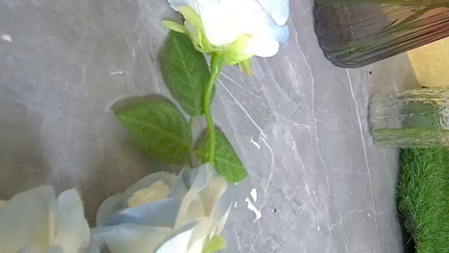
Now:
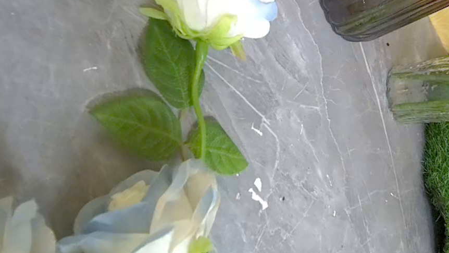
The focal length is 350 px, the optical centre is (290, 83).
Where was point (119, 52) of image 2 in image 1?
[141, 60]
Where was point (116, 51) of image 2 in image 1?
[140, 59]
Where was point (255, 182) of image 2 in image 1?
[251, 192]
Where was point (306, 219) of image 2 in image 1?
[293, 232]
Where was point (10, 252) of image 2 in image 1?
[66, 231]
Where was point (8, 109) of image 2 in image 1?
[44, 104]
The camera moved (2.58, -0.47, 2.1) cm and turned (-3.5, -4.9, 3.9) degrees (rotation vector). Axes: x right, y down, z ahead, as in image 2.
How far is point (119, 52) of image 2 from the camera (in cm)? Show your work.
Match in image 1: (141, 60)
Lens distortion: small
Without the rotation = (141, 60) rotated by (3.5, 4.9, -3.9) degrees = (173, 48)
Disparity in x = 173 − 119 = 54 px
Pixels from centre = 173 − 290 = -117 px
Depth = (focal length × move right − pixels from centre × move ahead) / disparity = (350 × 2.58 − (-117) × 2.1) / 54 = (903 − (-245.7)) / 54 = 1148.7 / 54 = 21.3 cm
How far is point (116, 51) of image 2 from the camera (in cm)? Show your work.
Match in image 1: (140, 59)
Lens distortion: small
Without the rotation = (140, 59) rotated by (3.5, 4.9, -3.9) degrees = (172, 48)
Disparity in x = 172 − 116 = 56 px
Pixels from centre = 172 − 290 = -118 px
Depth = (focal length × move right − pixels from centre × move ahead) / disparity = (350 × 2.58 − (-118) × 2.1) / 56 = (903 − (-247.8)) / 56 = 1150.8 / 56 = 20.6 cm
